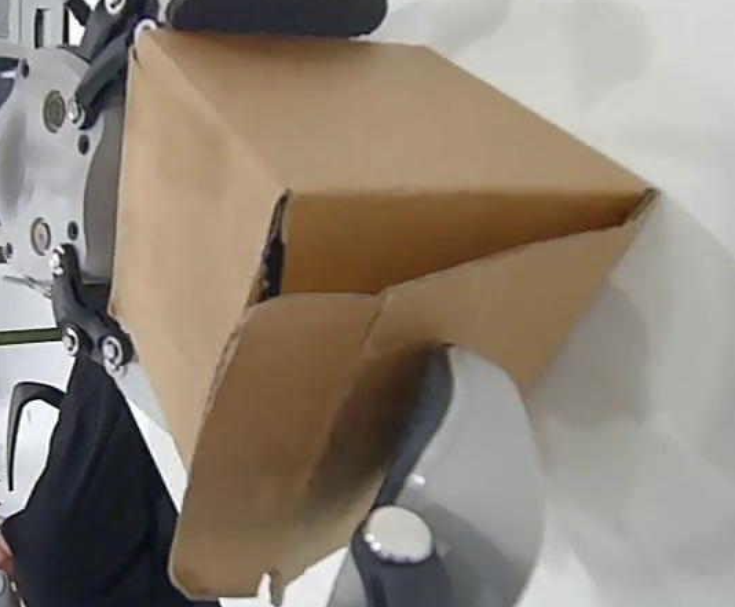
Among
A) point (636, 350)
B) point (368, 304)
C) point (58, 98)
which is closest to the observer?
point (368, 304)

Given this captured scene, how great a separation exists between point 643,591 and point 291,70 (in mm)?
132

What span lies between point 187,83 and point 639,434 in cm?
11.5

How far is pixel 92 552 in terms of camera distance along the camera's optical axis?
557 mm

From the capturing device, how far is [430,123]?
0.456 feet

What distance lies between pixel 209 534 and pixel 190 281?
0.05 metres

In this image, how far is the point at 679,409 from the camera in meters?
0.14

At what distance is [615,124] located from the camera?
0.15 meters

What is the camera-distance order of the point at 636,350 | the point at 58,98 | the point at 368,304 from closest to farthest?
1. the point at 368,304
2. the point at 636,350
3. the point at 58,98

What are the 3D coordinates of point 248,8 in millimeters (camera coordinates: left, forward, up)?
(25, 145, 64)

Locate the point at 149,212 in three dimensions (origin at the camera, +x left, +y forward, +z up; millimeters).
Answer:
(49, 146, 22)

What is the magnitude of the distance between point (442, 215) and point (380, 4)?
73 mm

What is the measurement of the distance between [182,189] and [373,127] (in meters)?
0.04

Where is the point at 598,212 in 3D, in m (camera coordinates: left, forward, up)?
(-0.041, 0.135, 0.016)

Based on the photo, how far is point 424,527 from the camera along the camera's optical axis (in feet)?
0.28

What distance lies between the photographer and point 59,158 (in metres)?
0.18

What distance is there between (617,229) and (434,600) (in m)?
0.09

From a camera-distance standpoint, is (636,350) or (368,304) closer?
(368,304)

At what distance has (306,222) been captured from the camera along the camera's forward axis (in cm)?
10.5

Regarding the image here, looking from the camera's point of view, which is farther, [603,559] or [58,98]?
[58,98]

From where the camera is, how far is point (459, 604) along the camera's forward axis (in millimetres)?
86

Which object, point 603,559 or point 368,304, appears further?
point 603,559

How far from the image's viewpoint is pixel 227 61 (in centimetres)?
13.7
